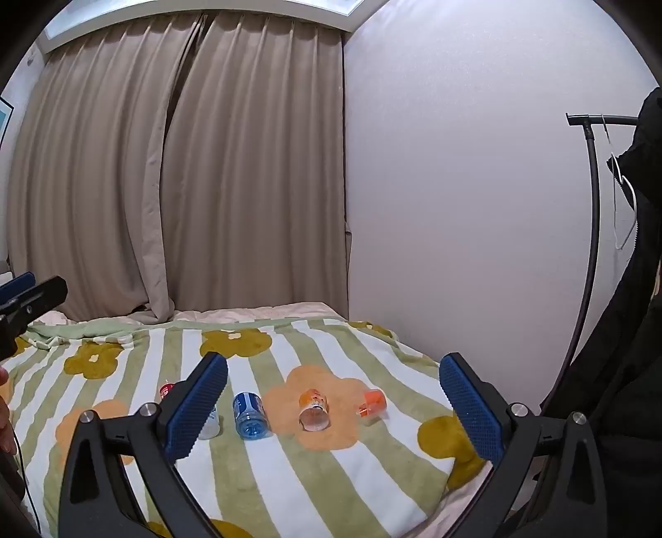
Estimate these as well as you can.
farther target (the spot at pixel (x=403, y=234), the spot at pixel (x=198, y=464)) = spot at pixel (x=403, y=234)
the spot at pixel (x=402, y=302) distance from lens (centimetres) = 101
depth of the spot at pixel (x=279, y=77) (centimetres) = 106
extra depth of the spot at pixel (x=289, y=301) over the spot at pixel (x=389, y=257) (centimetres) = 30
